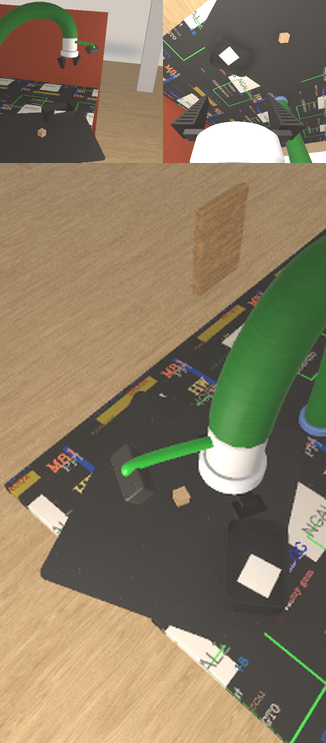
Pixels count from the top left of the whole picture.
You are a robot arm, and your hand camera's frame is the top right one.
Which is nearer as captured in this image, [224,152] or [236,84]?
[224,152]

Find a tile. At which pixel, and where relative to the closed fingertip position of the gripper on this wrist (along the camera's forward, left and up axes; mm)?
[228, 56], offset (282, 57, 135)

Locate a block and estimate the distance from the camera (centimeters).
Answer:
(284, 38), 37.8 centimeters

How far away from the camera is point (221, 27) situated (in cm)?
36.4

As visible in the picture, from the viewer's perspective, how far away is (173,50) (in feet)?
1.34

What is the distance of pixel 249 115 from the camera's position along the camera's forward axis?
2.495 ft

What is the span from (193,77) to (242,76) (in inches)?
10.25

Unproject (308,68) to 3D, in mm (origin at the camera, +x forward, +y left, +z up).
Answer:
(503, -295, 63)

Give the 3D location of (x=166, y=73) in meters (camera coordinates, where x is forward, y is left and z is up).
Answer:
(0.481, 0.395, 0.040)

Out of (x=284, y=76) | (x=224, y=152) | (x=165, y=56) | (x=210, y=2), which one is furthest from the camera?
(x=284, y=76)

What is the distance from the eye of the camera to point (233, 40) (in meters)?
0.40

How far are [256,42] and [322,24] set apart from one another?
233 mm

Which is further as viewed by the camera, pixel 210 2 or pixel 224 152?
pixel 210 2

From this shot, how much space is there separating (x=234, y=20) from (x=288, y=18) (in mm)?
186

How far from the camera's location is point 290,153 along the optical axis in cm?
39.8

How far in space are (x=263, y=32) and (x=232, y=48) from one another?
0.436ft

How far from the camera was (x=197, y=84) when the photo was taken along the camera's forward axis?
1.758 ft

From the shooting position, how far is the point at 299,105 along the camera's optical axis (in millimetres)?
695

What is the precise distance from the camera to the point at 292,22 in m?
0.37
